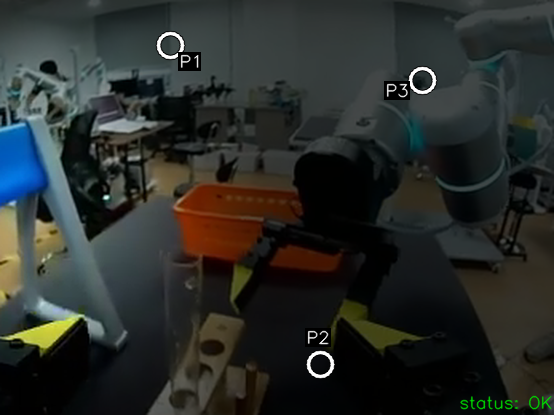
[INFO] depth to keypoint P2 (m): 0.36
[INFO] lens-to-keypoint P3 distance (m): 4.70
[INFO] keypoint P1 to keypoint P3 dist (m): 4.10
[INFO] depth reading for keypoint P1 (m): 4.94
